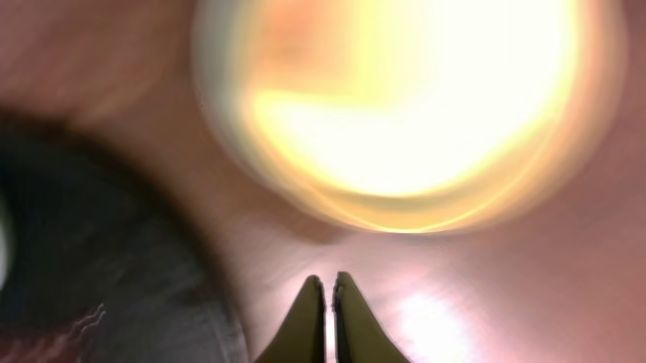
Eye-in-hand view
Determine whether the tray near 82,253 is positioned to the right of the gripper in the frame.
No

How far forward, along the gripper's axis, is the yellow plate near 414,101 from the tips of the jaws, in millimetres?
145 millimetres

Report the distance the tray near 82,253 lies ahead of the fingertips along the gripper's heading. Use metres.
0.118 metres

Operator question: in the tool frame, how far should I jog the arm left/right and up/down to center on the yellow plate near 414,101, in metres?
0.061 metres right / 0.029 metres up

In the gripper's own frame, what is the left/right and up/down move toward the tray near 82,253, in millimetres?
172 millimetres left / 74 millimetres down

